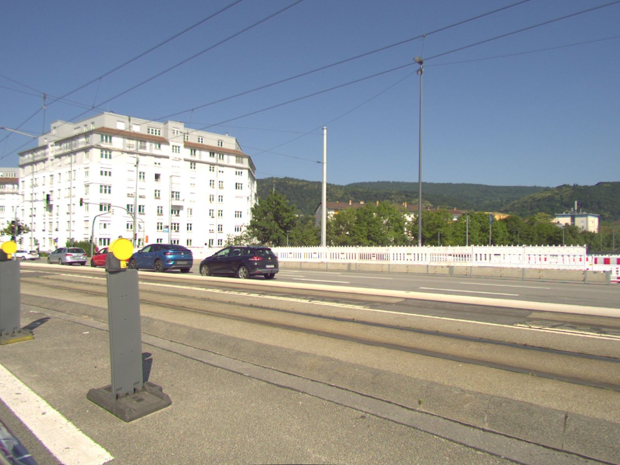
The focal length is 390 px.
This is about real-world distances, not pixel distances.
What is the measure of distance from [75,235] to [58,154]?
52.4ft

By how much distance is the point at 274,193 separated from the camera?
61167 millimetres

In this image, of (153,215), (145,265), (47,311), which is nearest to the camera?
(47,311)

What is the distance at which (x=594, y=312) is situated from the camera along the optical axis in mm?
7602

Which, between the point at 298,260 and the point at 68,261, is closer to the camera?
the point at 298,260

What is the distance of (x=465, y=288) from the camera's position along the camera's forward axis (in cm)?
1383

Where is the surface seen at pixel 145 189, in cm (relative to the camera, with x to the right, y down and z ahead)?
(-2867, -721, 6635)

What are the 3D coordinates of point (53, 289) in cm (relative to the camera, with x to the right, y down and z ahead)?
(-780, 169, 1153)

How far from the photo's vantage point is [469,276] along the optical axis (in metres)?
18.3

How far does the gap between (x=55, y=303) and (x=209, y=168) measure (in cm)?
6863

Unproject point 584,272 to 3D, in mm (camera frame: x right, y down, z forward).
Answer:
(10787, 1553, 15530)

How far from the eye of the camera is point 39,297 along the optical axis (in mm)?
9344

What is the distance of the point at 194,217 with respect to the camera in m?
72.0

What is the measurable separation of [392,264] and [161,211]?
192ft

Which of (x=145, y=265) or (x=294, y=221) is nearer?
(x=145, y=265)

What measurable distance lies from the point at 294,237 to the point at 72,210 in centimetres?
3860

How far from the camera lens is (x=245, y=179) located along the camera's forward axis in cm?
7941

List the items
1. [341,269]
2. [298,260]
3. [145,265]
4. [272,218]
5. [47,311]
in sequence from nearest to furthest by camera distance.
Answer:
[47,311]
[145,265]
[341,269]
[298,260]
[272,218]

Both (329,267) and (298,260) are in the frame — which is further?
(298,260)

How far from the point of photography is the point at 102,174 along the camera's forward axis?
6215 centimetres

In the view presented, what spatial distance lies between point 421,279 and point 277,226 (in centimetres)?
4374

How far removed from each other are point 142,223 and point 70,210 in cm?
1220

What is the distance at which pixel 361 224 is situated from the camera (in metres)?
69.9
